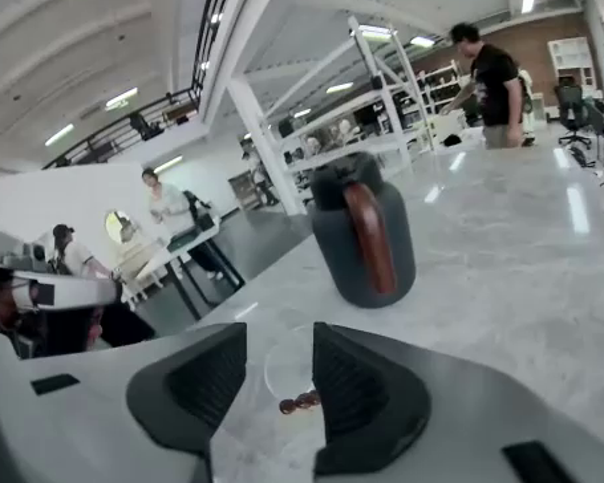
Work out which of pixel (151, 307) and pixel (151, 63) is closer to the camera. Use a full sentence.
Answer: Of pixel (151, 307) and pixel (151, 63), the shallower in depth is pixel (151, 307).
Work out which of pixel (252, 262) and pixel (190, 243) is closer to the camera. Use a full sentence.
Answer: Between pixel (252, 262) and pixel (190, 243), the lens is nearest to pixel (190, 243).
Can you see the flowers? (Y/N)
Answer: N
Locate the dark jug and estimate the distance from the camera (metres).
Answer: (363, 227), 0.2 metres
